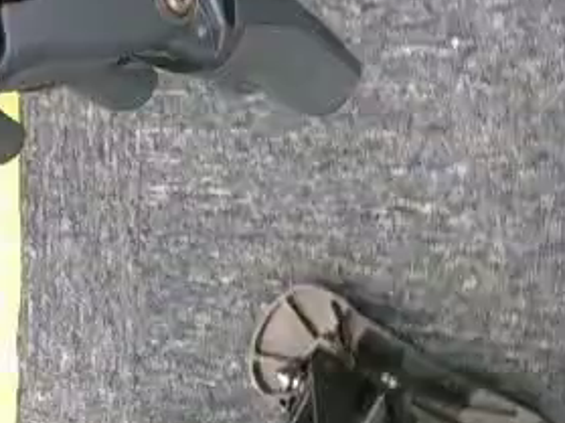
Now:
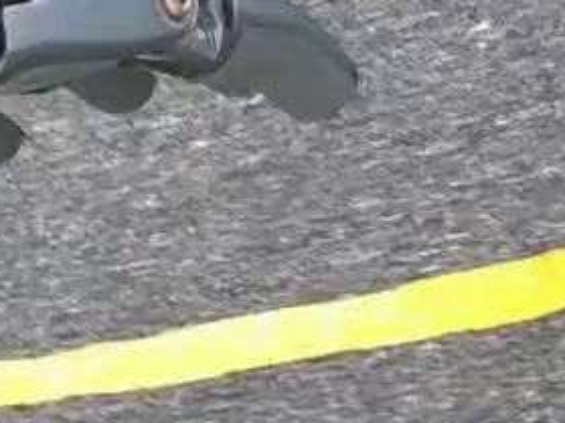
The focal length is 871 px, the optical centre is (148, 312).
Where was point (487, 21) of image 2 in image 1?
out of view
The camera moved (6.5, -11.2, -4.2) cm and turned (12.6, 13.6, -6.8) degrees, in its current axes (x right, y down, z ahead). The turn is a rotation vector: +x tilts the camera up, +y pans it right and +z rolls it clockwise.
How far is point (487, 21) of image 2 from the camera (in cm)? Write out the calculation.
Match in image 1: out of view, so can't triangulate
Depth by eye ≈ 49.1 cm
